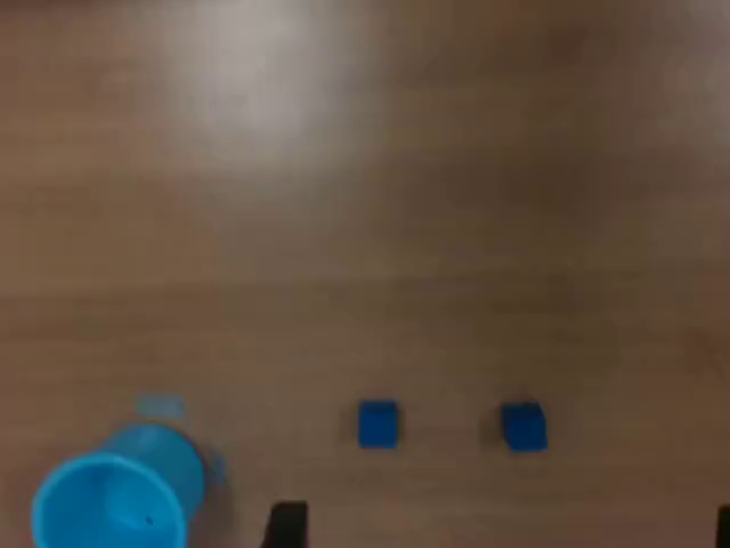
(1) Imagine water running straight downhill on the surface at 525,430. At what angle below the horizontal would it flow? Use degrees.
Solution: 9°
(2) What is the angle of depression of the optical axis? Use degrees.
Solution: 79°
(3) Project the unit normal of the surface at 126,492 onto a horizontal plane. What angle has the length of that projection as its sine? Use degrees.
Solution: 6°
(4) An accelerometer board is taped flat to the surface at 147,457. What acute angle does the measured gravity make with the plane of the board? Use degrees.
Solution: 8°
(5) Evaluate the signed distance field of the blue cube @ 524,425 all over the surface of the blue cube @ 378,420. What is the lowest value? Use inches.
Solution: 2.7 inches
